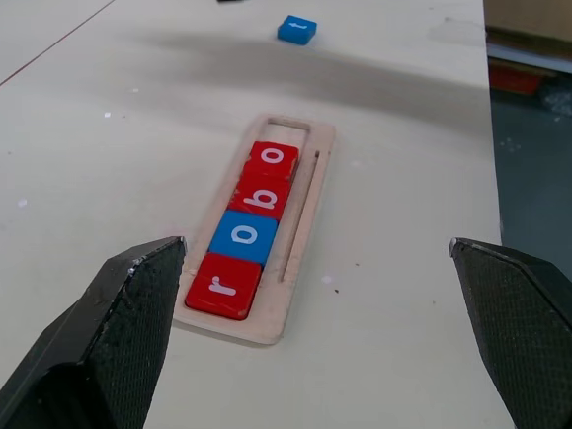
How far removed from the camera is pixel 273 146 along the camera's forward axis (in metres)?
0.25

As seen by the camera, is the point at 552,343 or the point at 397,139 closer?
the point at 552,343

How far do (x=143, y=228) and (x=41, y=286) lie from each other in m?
0.05

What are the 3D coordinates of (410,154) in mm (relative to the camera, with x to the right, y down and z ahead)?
(85, -41, 266)

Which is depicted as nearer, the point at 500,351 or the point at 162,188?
the point at 500,351

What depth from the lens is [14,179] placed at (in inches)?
8.77

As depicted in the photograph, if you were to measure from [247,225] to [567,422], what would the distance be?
0.17m

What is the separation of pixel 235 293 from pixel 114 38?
26.4cm

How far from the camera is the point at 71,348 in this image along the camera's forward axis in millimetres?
58

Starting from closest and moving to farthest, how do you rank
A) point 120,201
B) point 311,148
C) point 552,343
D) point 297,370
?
point 552,343 → point 297,370 → point 120,201 → point 311,148

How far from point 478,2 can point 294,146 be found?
12.83 inches

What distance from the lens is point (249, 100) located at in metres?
0.29

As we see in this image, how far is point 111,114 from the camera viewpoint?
0.873 feet

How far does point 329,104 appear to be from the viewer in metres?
0.29

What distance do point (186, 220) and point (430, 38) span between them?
0.30 meters

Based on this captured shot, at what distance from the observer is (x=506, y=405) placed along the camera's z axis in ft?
0.25

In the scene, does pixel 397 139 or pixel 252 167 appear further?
pixel 397 139

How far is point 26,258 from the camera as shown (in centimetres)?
19.1

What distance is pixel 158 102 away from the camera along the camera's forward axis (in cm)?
27.8

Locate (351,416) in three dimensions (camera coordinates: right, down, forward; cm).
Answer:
(2.7, 8.4, 15.9)

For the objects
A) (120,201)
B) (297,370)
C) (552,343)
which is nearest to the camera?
(552,343)

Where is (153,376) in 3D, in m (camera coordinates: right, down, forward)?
(-0.027, 0.034, 0.080)

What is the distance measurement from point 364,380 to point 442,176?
14.7 centimetres
